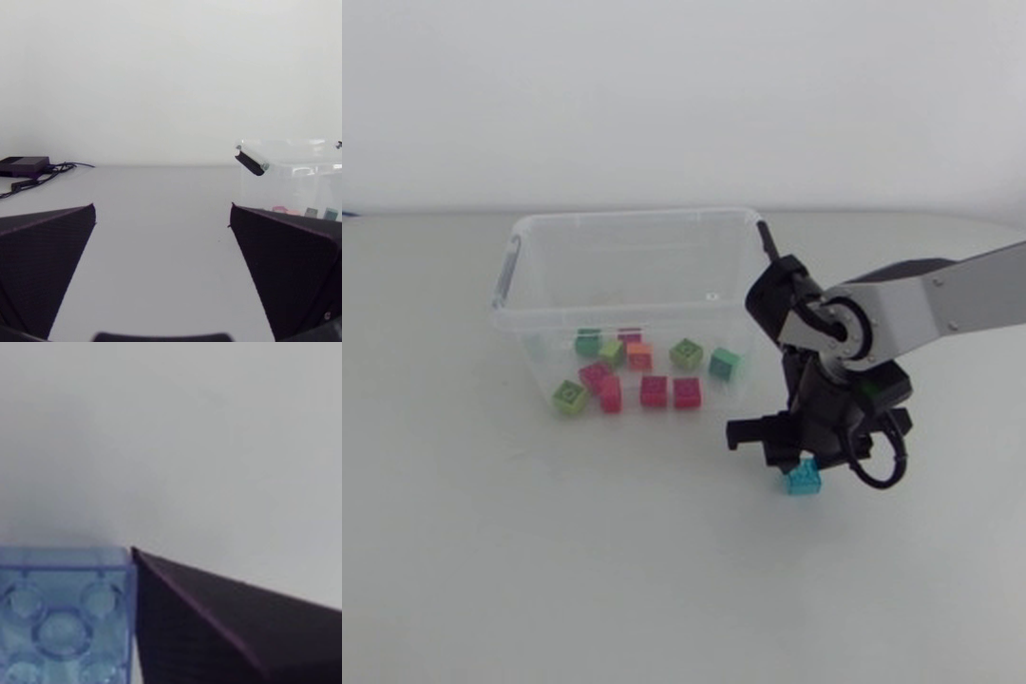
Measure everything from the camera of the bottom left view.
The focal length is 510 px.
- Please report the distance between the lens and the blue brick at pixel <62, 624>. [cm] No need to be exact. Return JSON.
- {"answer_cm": 10}
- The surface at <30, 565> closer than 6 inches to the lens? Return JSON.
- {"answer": true}
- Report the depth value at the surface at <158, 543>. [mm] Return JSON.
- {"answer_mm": 131}
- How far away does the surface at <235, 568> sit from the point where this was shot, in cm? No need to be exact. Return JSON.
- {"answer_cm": 14}
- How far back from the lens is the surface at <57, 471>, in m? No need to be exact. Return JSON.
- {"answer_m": 0.12}
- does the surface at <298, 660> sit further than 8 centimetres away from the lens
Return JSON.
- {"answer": false}
